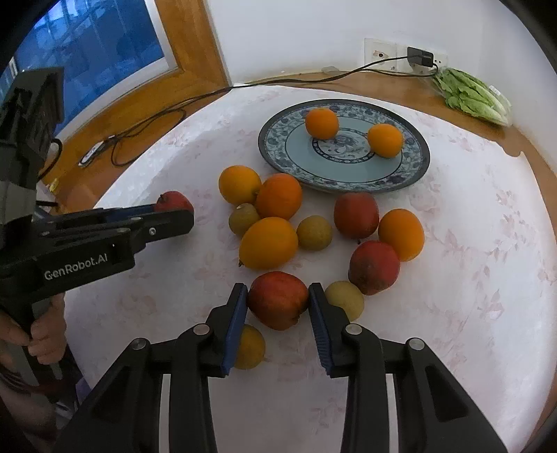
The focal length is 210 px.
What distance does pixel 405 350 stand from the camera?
0.206 feet

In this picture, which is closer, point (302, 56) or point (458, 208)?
point (458, 208)

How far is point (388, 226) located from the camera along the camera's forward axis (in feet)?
0.402

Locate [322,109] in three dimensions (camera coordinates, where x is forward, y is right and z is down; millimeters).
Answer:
(190, 45, -127)

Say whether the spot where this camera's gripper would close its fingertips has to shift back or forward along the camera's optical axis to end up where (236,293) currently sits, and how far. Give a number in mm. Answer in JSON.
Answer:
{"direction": "back", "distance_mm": 26}

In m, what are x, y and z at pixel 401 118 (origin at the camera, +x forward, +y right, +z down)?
(0.198, 0.145, -0.136)

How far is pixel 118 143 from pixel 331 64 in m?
0.543

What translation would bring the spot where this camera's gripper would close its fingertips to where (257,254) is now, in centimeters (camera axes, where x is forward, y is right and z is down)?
(-0.4, -1.4, -2.4)

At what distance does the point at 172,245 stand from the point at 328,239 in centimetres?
12.7

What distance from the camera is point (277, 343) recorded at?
0.382ft

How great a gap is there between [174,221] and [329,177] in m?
0.127

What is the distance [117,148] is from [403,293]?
557 millimetres

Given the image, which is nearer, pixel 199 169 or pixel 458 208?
pixel 458 208

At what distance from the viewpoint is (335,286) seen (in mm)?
114

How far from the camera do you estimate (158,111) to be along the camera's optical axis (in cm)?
40.8

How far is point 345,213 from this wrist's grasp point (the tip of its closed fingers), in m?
0.064

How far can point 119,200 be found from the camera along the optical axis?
0.726ft

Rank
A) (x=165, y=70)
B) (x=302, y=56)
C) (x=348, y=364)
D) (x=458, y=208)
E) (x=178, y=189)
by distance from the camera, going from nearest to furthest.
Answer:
(x=348, y=364) < (x=458, y=208) < (x=178, y=189) < (x=302, y=56) < (x=165, y=70)

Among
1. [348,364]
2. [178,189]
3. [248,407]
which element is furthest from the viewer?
[178,189]

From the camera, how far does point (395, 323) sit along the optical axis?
0.361 ft

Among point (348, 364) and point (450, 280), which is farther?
point (450, 280)

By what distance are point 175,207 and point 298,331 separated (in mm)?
120

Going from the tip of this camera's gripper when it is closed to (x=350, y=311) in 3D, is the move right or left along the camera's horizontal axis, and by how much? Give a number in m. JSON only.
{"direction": "right", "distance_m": 0.037}

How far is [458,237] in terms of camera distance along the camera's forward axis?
0.427 ft

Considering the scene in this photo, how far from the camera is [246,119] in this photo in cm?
27.0

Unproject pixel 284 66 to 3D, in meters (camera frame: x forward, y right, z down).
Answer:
(0.384, 0.013, -0.383)

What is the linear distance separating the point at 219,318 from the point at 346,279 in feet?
0.277
